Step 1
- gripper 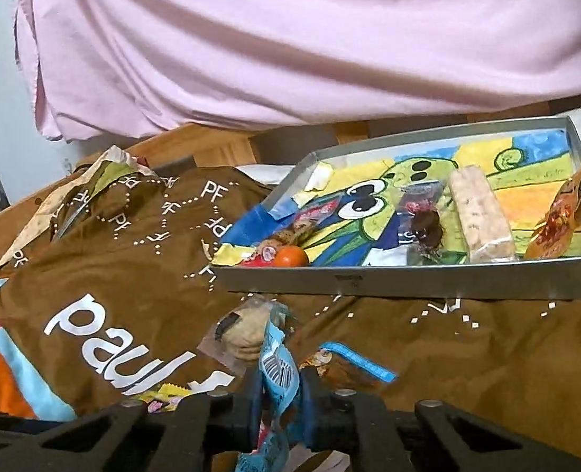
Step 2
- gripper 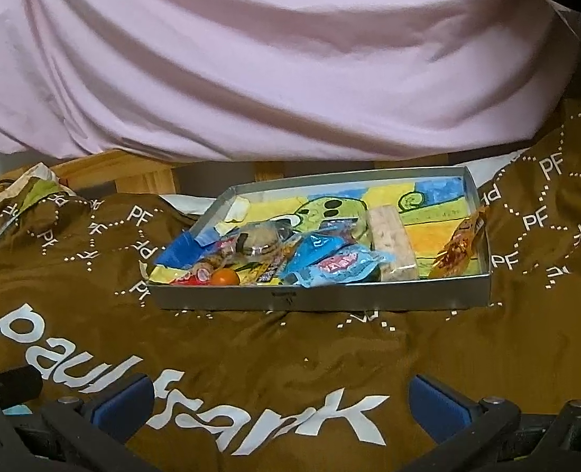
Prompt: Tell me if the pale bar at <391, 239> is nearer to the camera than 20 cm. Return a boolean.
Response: false

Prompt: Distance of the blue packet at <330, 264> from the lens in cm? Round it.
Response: Somewhere near 35 cm.

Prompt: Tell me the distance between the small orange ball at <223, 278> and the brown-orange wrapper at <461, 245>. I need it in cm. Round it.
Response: Straight line: 23 cm.

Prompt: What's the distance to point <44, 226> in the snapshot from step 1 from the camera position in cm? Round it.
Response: Close to 55 cm.

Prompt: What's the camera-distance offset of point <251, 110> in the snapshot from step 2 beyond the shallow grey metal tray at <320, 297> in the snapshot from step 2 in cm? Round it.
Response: Estimated 21 cm.

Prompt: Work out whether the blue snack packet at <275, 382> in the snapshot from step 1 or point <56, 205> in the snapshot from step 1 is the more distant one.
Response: It would be point <56, 205> in the snapshot from step 1.

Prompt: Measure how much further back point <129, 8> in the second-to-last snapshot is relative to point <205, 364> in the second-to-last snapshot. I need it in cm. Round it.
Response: Roughly 28 cm.

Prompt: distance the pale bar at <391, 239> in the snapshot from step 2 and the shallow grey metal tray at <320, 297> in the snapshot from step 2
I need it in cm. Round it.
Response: My estimate is 9 cm.

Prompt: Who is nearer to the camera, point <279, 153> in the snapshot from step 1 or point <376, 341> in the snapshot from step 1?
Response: Looks like point <376, 341> in the snapshot from step 1.

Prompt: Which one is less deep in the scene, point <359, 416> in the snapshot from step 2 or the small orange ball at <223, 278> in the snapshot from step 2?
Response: Point <359, 416> in the snapshot from step 2, by the look of it.

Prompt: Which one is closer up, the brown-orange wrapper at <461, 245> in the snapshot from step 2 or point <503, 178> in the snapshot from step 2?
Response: The brown-orange wrapper at <461, 245> in the snapshot from step 2 is nearer.

